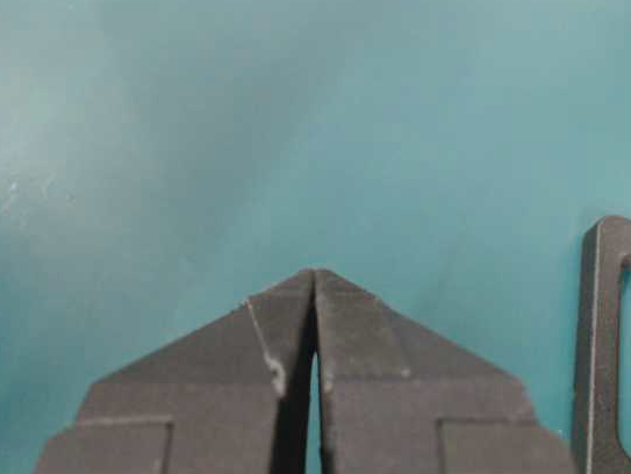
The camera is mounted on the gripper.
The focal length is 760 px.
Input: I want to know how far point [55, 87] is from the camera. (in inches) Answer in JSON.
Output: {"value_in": 9.2}
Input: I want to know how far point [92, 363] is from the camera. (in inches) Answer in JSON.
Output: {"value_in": 7.4}
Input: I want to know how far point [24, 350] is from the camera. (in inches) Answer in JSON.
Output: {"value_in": 7.3}
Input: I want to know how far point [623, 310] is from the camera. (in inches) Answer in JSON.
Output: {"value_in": 9.2}
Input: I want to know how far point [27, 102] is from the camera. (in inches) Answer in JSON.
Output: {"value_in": 8.9}
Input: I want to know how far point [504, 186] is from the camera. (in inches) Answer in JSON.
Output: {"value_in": 10.0}
